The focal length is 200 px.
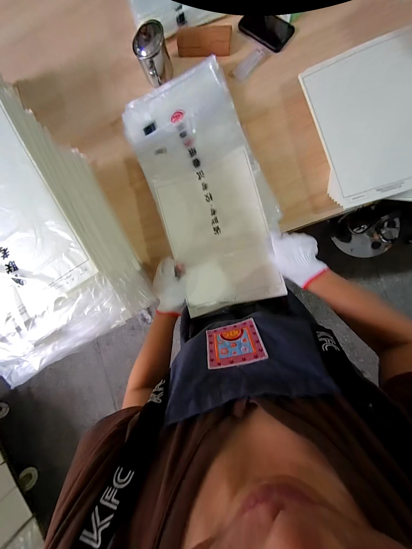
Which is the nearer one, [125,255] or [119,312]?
[119,312]

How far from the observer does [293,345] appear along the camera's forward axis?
0.882 ft

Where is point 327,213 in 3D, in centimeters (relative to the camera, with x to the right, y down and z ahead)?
(31.4, -15.7, 51.9)

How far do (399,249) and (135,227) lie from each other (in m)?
1.411

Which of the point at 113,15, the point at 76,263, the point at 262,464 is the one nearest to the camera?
the point at 262,464

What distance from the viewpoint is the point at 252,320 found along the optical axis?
327mm

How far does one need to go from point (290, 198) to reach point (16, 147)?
1.947 ft

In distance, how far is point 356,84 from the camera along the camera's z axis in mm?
463

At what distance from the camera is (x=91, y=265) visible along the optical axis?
0.325 m

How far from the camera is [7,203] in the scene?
13.63 inches

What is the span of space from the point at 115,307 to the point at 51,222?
0.177 m

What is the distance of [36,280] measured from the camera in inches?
13.19

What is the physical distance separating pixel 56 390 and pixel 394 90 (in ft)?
7.919

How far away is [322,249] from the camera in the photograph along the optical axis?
4.388 feet

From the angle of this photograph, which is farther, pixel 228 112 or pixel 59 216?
pixel 228 112

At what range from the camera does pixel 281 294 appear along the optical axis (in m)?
0.453

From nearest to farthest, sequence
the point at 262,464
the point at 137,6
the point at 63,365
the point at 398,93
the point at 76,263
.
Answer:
the point at 262,464 < the point at 76,263 < the point at 398,93 < the point at 137,6 < the point at 63,365

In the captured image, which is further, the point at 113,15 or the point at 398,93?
the point at 113,15

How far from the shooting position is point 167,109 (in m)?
0.573

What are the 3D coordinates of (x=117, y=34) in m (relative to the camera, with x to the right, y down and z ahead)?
(-0.282, -0.765, 0.637)

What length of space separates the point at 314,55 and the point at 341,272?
1112 mm

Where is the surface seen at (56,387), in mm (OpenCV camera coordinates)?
(-1210, 917, 1622)

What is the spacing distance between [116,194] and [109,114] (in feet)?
0.927
